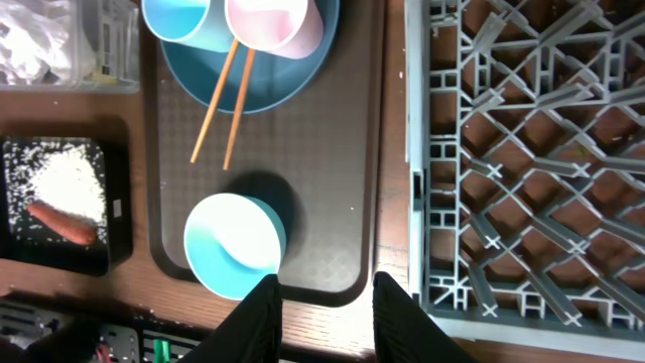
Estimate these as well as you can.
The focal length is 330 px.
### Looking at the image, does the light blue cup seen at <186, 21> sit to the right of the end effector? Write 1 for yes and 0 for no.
0

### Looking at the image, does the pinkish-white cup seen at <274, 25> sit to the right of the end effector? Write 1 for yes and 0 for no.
0

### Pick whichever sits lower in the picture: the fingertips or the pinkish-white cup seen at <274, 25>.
the fingertips

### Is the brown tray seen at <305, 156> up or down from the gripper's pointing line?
down

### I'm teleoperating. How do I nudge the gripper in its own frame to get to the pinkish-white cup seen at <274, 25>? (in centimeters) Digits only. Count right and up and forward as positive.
[-4.8, 7.6, 29.4]

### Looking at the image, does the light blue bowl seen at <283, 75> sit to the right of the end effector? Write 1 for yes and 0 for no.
0

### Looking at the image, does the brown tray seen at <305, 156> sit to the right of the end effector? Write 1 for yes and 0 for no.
0

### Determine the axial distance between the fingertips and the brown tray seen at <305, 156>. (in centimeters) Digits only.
27.6

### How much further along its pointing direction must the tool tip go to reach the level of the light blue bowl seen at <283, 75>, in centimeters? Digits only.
30.7

